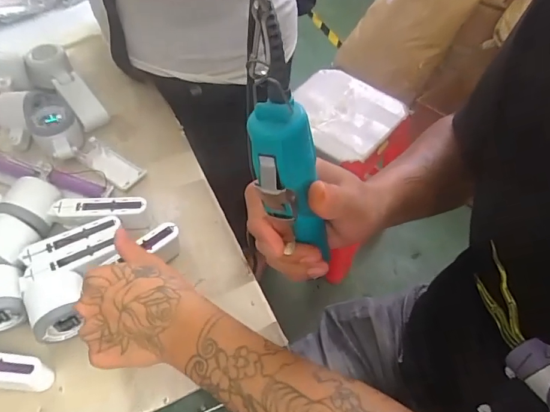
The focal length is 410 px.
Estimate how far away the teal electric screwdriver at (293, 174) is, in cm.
25.6
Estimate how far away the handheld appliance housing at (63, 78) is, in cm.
60.0
